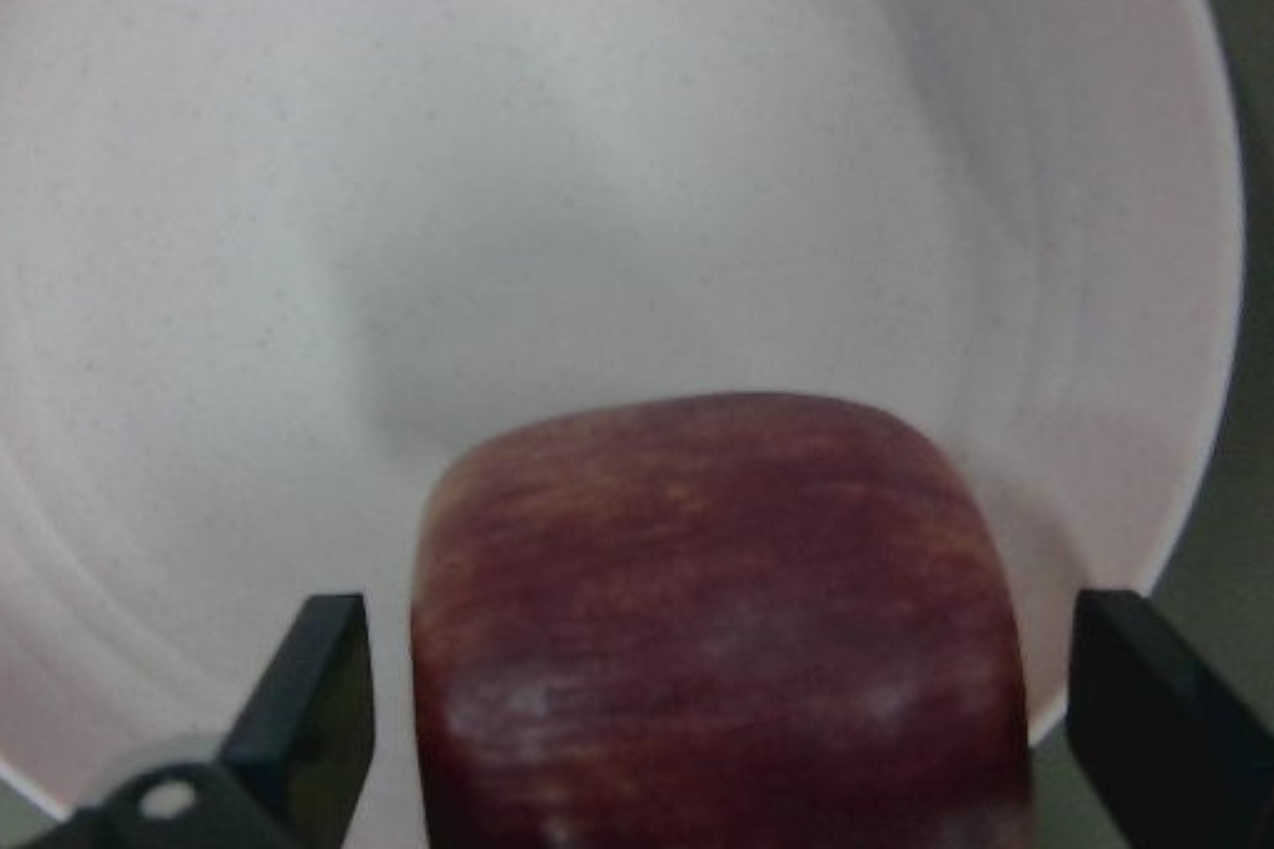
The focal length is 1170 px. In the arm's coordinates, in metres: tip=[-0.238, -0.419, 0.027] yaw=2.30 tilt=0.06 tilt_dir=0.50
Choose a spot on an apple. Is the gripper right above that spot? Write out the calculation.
Apple: at (717, 641)
Going straight down, the gripper lands at: (718, 619)
Offset right in the image ≈ -0.002 m
Offset up in the image ≈ 0.022 m
Image right, in the arm's axes = (cos(yaw), sin(yaw)) = (cos(2.30), sin(2.30)) = (-0.666, 0.746)
Image up, in the arm's axes = (-sin(yaw), cos(yaw)) = (-0.746, -0.666)
Move = offset right · image right + offset up · image up = -0.002 · (-0.666, 0.746) + 0.022 · (-0.746, -0.666) = (-0.015, -0.016) m
New position = tip + move = (-0.238, -0.419) + (-0.015, -0.016) = (-0.253, -0.435) m
Distance to move = √((-0.015)² + (-0.016)²) = 0.022 m
Lined up (within 0.02 m)? 0.022 ≥ 0.02, so no
